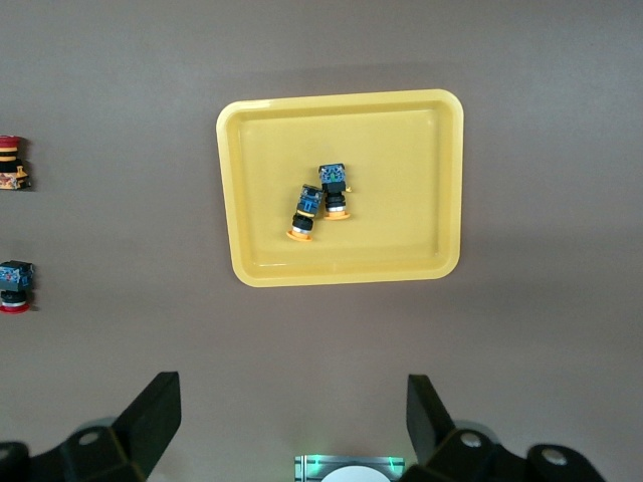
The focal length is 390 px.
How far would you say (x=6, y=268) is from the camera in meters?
0.582

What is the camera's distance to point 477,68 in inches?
20.74

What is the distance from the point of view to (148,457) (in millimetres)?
122

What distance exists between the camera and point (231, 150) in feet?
1.775

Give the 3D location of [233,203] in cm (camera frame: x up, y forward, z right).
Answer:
(5.6, 55.6, -12.9)

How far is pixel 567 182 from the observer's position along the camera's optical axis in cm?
56.1

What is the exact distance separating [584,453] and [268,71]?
81.9 centimetres

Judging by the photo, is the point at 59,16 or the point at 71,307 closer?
the point at 59,16

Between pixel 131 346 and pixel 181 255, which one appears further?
pixel 131 346

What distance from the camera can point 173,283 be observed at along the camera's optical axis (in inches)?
24.24

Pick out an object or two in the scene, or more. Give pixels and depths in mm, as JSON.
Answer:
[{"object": "yellow tray", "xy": [250, 202], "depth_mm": 580}]

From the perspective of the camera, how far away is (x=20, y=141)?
56.4 centimetres

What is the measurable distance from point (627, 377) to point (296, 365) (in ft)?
1.795

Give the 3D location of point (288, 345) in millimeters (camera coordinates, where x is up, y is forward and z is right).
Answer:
(-170, 637, -58)

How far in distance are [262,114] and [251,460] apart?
1.950 ft

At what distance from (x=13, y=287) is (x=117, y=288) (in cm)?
14.4

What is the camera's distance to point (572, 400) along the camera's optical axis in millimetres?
650
